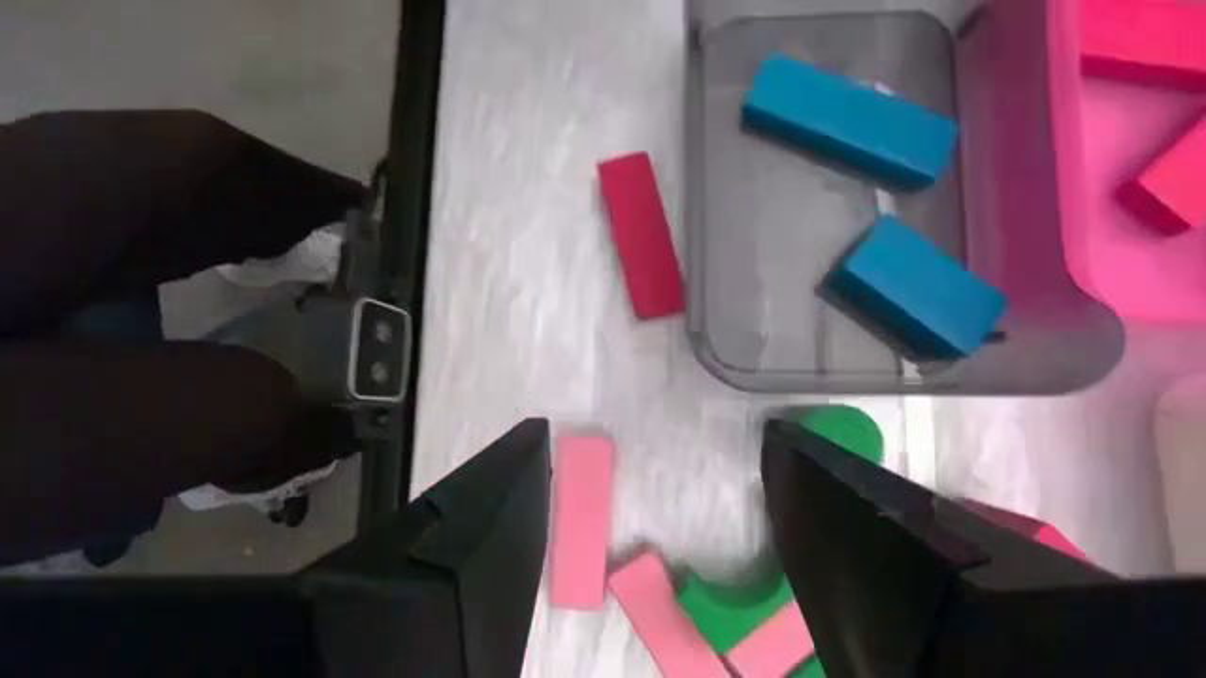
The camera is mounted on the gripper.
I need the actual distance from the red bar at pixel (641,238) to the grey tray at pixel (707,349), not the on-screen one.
5.9 centimetres
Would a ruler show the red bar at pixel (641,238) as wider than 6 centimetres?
No
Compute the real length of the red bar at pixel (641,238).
7.8 centimetres
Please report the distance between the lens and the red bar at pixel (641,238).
28.3 centimetres
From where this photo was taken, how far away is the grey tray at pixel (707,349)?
28.0 centimetres
